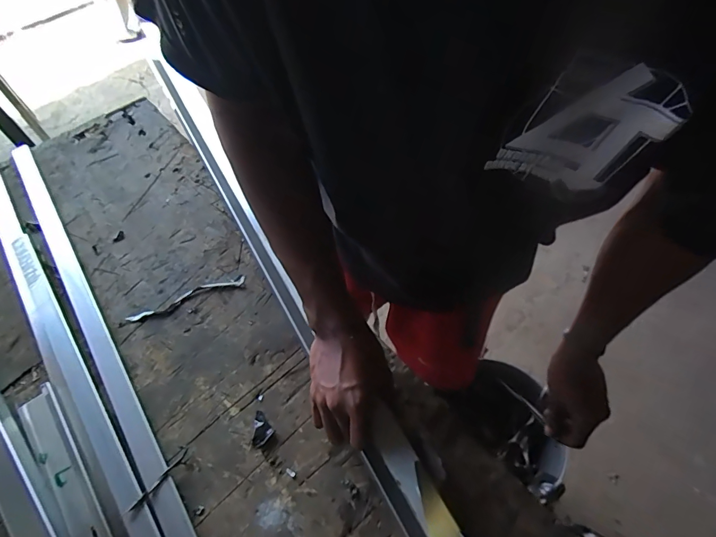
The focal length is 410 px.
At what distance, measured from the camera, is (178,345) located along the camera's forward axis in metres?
0.54

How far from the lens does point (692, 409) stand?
4.121ft

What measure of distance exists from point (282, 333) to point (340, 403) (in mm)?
162

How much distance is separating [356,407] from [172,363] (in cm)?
26.8

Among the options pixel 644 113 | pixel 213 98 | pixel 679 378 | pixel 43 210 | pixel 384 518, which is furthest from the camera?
pixel 679 378

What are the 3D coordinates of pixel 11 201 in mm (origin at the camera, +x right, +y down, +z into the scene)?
(-573, -111, 674)

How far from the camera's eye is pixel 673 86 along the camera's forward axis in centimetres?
21.4

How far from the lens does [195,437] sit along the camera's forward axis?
47.9cm

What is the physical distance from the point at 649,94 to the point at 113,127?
0.83 meters

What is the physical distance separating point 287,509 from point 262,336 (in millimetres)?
205

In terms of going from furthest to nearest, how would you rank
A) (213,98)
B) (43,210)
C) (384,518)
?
1. (43,210)
2. (384,518)
3. (213,98)

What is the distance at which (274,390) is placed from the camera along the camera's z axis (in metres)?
0.50

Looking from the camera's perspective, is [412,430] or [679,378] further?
[679,378]

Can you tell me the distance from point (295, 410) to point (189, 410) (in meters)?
0.13

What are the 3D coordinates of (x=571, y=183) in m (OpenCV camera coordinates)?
(0.153, -0.061, 0.292)

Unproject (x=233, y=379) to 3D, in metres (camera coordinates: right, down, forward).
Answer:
(-0.156, 0.140, 0.513)

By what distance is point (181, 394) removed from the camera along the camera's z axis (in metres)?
0.51

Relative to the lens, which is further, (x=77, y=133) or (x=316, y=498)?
(x=77, y=133)

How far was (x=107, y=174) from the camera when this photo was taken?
0.70 metres

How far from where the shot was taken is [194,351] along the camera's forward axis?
1.750 feet

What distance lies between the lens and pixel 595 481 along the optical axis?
114.2cm

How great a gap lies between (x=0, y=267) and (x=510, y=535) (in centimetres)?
77.6

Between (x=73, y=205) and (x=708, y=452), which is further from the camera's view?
(x=708, y=452)
